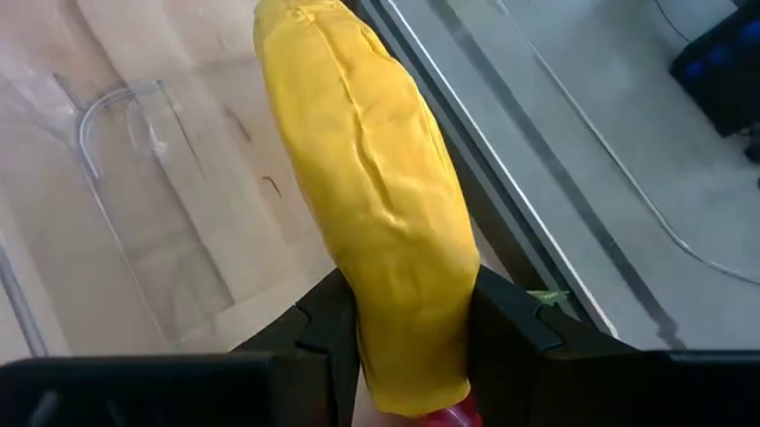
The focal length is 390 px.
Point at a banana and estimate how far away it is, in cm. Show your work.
Pixel: (369, 203)
Edge pixels: (321, 230), (459, 182)
Size in pixels = √((459 − 321)² + (230 − 182)²) = 146 px
Physical size ≈ 3.2 cm
Distance from the camera = focal length × physical size / size in pixels = 390 × 3.2 / 146 = 8.5 cm
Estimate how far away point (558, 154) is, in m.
1.511
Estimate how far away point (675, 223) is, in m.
1.589
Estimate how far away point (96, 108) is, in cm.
16.8
